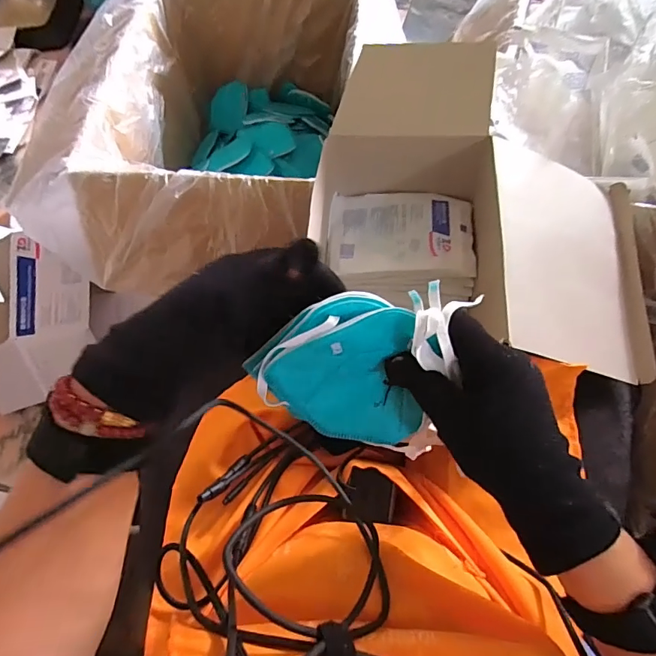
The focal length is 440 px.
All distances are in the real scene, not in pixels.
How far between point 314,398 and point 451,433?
0.10 metres

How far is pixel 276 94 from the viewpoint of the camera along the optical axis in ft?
3.35

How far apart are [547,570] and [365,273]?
37.9 centimetres

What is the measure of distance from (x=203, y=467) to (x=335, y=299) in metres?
0.24

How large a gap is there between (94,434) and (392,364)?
7.34 inches

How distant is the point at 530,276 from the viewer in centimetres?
44.1

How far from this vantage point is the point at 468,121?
502mm

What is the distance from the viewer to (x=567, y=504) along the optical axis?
0.24 metres

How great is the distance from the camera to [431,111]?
50.8cm

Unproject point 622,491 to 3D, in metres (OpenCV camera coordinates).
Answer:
(0.288, 0.160, 0.433)

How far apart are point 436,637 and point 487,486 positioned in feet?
0.30

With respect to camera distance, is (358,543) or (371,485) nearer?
(358,543)

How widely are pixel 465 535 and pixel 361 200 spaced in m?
0.43

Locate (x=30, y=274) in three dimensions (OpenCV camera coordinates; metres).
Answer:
(-0.668, -0.120, 0.993)

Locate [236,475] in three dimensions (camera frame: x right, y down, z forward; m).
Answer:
(-0.087, 0.141, 0.422)

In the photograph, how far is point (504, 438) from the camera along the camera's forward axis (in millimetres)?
265

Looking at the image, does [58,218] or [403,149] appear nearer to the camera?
[403,149]

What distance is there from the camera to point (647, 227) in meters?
0.54

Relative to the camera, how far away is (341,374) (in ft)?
1.02

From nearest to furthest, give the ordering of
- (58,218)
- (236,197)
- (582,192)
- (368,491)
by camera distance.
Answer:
(368,491) → (582,192) → (236,197) → (58,218)

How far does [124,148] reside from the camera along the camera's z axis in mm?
765

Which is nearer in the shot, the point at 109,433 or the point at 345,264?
the point at 109,433

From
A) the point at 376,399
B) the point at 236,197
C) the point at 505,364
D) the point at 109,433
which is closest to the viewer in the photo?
the point at 109,433
